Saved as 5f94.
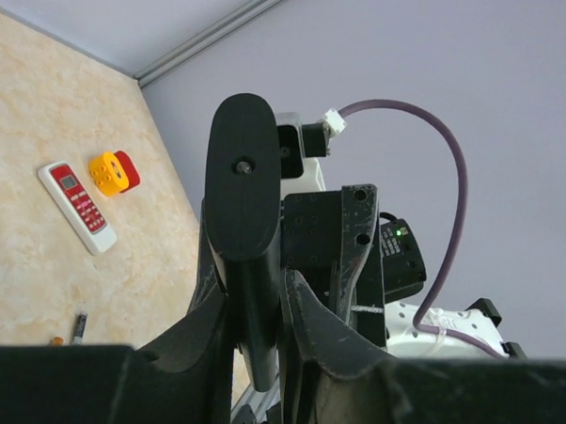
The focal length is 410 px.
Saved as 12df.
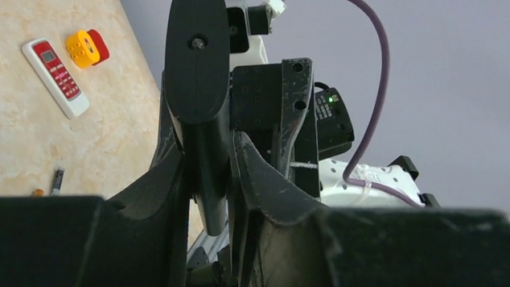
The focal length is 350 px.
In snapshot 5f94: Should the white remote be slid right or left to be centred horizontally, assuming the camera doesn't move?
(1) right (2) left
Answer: (1) right
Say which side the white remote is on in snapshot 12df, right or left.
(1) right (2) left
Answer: (2) left
